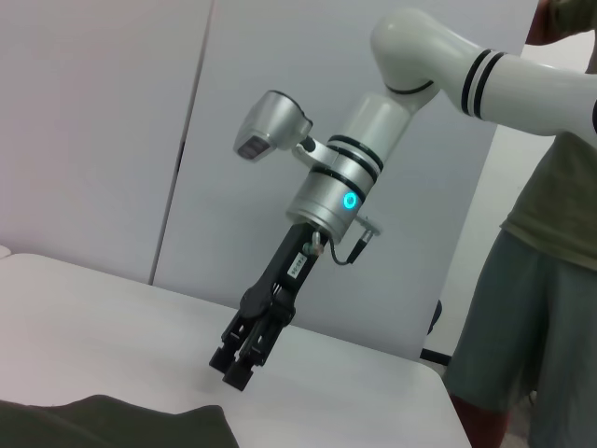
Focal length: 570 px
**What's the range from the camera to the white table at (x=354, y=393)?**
63.0 centimetres

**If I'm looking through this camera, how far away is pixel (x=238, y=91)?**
74.3 centimetres

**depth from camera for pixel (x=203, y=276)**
79.1 centimetres

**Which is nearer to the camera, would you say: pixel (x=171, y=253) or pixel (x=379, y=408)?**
pixel (x=379, y=408)

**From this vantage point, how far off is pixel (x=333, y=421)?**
55.6 centimetres

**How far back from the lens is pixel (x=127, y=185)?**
77.3 centimetres

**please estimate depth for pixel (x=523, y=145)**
229.5 centimetres

